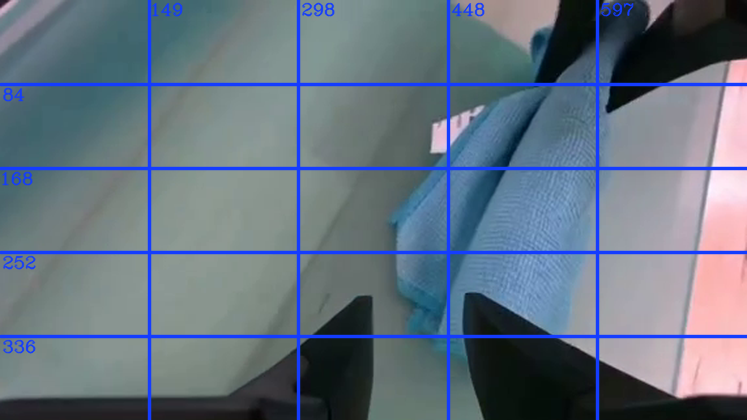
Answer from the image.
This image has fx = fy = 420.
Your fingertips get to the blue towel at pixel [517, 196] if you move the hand 4.0 centimetres right, 1.8 centimetres up and 5.0 centimetres forward.
